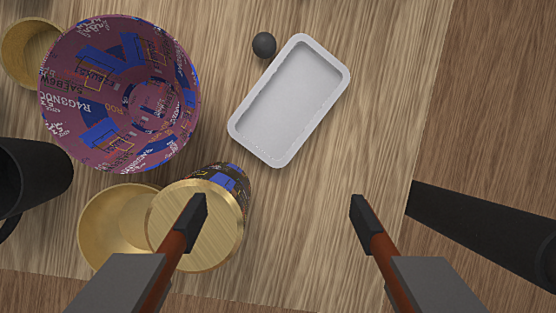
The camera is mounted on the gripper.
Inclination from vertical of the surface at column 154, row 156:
28 deg
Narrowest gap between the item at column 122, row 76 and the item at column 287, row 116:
3.8 cm
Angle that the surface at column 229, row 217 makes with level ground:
0 deg
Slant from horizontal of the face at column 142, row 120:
1 deg
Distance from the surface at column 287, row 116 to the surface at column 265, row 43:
7.8 cm
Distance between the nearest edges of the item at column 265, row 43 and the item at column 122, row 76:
7.3 cm
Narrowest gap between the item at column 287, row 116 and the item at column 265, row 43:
0.4 cm
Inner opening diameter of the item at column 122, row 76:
12.6 cm
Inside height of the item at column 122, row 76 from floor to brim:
6.2 cm
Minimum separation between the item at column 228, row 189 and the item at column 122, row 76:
2.0 cm
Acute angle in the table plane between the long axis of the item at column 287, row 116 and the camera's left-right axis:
52 deg
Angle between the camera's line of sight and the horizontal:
84 deg
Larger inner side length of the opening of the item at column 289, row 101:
11.9 cm
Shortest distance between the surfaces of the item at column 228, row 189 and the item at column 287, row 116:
2.3 cm
